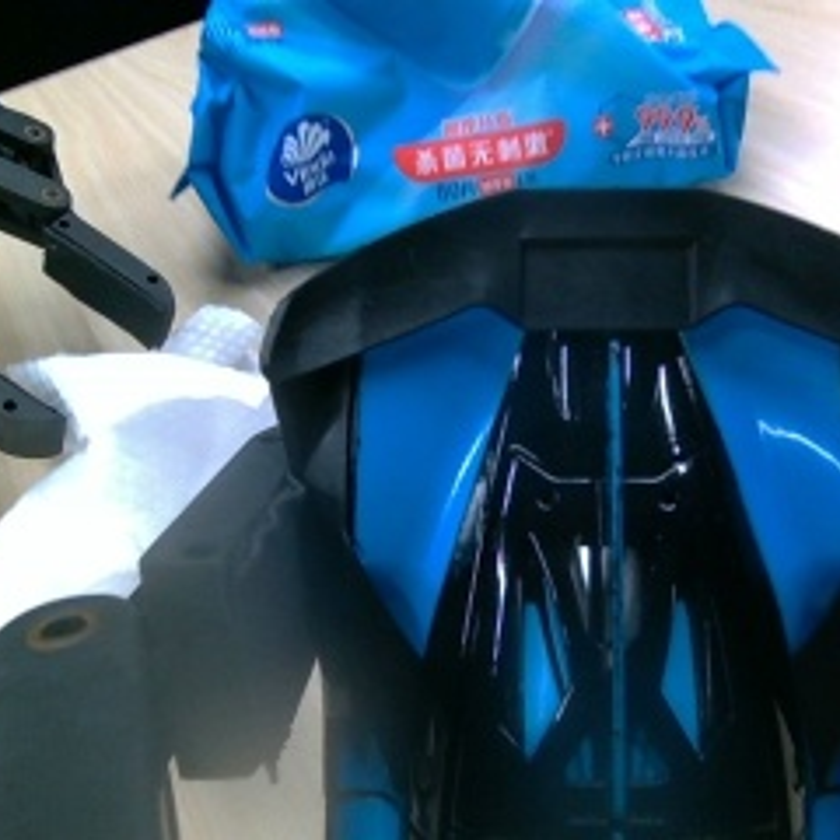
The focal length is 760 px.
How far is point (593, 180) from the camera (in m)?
0.270
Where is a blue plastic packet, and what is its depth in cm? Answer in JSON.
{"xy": [383, 110], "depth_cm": 26.0}
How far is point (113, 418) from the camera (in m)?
0.186
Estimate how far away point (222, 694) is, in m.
0.069
